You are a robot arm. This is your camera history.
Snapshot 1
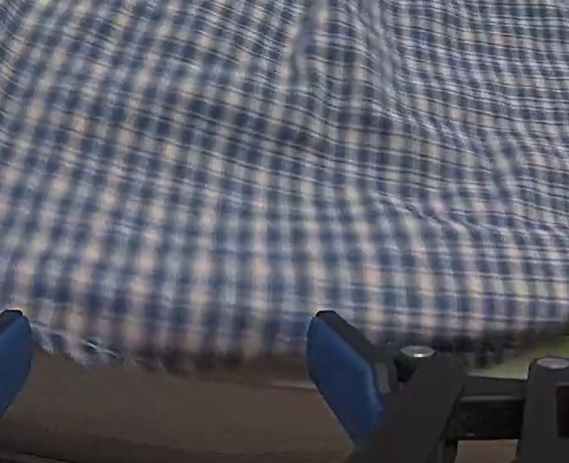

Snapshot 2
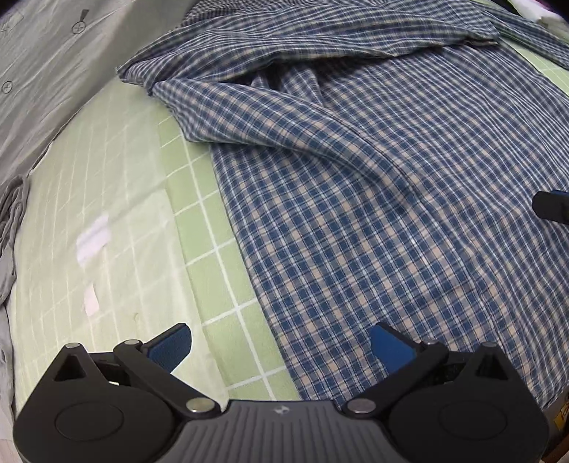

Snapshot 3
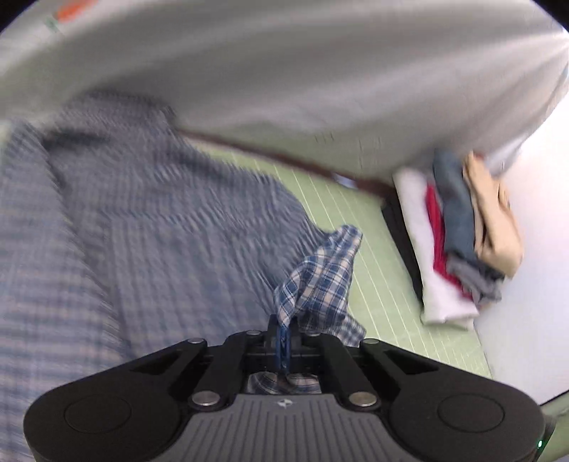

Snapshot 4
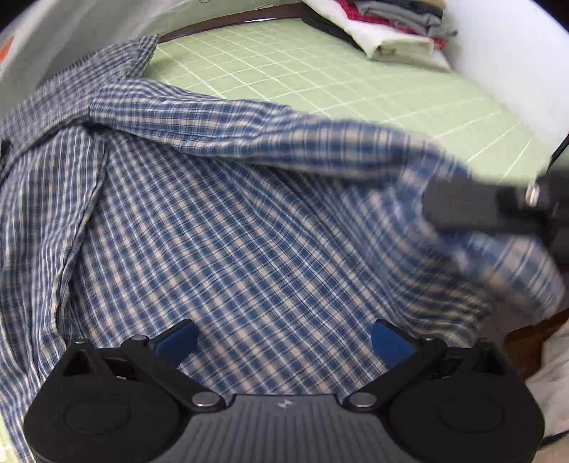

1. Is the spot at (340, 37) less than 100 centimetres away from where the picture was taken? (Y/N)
Y
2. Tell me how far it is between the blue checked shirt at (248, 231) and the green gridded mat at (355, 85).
About 26.2 centimetres apart.
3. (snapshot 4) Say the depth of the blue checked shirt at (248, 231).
16.5 centimetres or so.
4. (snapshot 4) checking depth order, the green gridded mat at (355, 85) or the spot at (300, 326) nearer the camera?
Looks like the spot at (300, 326).
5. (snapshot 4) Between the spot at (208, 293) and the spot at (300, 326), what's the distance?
About 5.5 centimetres.
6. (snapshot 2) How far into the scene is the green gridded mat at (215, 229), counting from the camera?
It's roughly 19.7 centimetres from the lens.
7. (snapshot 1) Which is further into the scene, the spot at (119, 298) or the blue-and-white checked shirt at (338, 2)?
The blue-and-white checked shirt at (338, 2) is the more distant one.
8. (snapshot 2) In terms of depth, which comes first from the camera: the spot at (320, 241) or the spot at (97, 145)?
The spot at (320, 241) is nearer.
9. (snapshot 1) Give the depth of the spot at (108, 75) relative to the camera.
About 21.7 centimetres from the camera.
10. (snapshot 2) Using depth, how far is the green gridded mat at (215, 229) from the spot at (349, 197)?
They're about 9.9 centimetres apart.
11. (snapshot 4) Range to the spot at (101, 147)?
About 18.7 centimetres from the camera.
